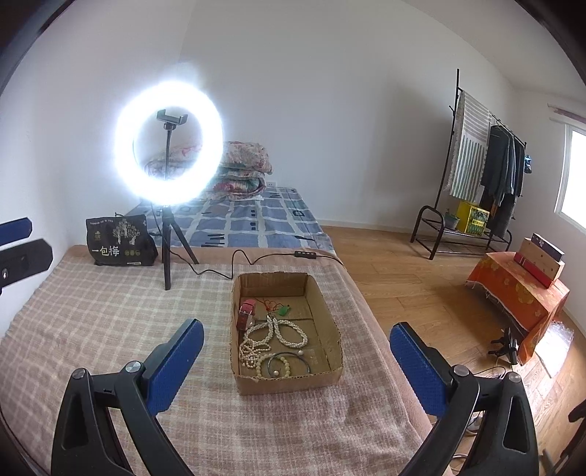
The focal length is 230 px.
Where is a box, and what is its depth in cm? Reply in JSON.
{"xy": [473, 217], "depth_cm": 159.5}
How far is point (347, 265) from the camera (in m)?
1.393
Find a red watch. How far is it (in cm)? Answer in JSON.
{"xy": [245, 321], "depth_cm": 39.0}
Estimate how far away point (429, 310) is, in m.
1.050
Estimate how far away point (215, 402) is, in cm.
27.7
